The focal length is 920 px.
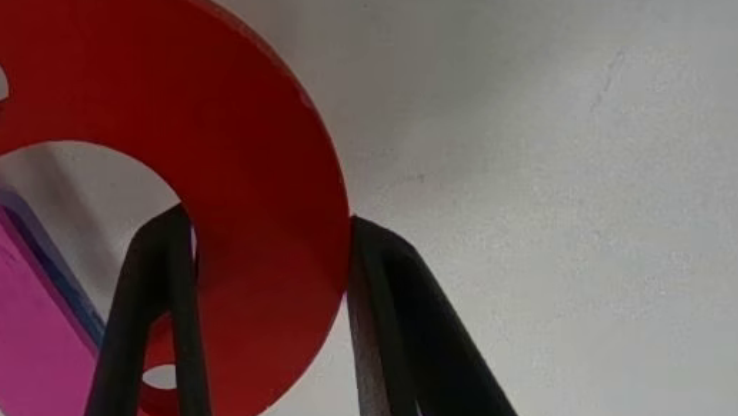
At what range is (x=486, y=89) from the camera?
5.60 inches

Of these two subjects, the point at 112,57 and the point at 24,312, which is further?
the point at 24,312

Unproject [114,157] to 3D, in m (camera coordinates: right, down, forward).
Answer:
(-0.039, -0.008, 0.137)

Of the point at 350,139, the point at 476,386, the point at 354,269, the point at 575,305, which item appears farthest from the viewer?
the point at 575,305

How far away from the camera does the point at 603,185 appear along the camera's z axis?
0.506 ft

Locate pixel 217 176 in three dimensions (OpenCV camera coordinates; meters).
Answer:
(-0.019, -0.004, 0.114)

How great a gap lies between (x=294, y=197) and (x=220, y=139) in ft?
0.040

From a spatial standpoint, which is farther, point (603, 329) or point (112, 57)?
point (603, 329)

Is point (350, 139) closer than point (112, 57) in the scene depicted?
No

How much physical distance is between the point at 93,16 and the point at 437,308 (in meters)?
0.051

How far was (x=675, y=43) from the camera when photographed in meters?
0.144

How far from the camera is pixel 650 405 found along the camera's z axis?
18.1 cm

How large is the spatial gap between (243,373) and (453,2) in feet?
0.197

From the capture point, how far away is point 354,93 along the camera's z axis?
13.9cm

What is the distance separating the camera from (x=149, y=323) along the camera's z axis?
0.347ft

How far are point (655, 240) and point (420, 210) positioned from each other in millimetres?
40

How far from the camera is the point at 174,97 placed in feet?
0.356

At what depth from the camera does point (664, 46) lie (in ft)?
0.473

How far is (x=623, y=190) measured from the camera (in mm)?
156

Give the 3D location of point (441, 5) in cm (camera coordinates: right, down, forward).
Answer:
(0.9, -2.8, 13.5)

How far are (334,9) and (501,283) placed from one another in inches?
2.22

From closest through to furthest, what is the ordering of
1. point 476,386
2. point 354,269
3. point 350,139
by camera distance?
1. point 476,386
2. point 354,269
3. point 350,139
